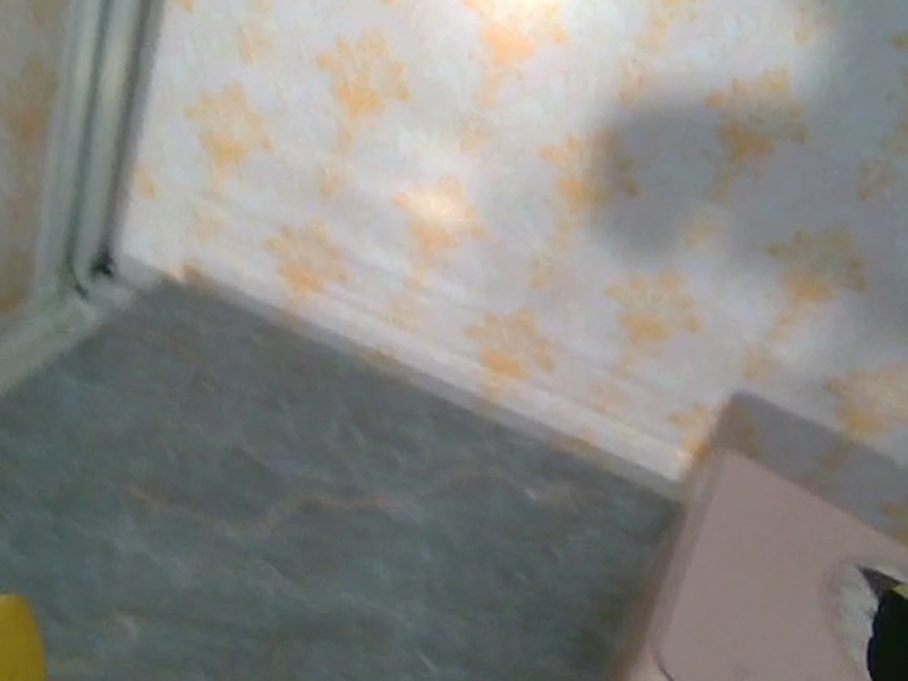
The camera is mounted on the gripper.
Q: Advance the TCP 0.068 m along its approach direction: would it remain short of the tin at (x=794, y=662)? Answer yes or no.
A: Yes
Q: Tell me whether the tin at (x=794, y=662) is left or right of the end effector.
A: Right
